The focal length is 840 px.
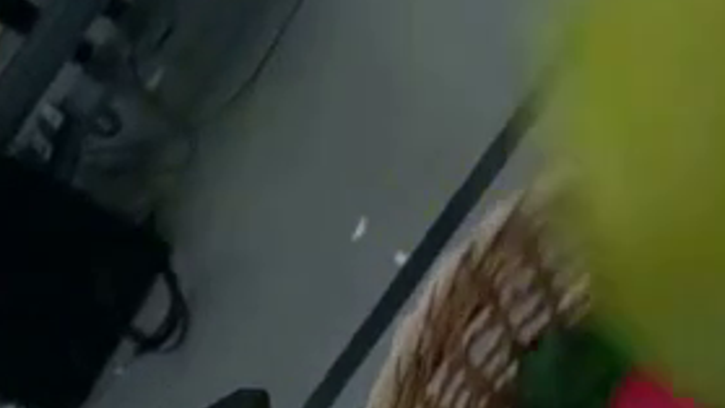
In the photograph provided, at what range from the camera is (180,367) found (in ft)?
7.097

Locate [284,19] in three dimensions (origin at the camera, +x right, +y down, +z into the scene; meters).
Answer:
(-0.235, -0.563, 2.698)

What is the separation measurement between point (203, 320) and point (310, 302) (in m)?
0.386

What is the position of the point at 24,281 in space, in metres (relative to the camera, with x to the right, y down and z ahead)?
(-0.845, 0.201, 2.170)

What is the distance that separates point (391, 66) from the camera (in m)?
2.214

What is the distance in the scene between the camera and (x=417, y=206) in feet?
6.153

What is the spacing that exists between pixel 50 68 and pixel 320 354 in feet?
3.493

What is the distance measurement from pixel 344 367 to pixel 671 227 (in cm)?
173.3

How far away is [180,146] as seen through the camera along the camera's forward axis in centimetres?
272.9

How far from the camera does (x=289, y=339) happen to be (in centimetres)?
193.8

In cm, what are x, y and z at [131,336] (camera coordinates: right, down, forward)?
(-63.8, 37.1, 236.2)

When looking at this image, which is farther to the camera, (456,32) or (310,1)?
(310,1)

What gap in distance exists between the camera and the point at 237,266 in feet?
7.285

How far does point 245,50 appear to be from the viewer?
275.6 centimetres

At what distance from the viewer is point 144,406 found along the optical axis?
2.182m

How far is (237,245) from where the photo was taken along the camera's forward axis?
2268 mm

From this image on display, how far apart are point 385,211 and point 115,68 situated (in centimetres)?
121.1

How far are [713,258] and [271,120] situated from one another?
241.1cm

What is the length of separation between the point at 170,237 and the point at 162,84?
0.645 metres
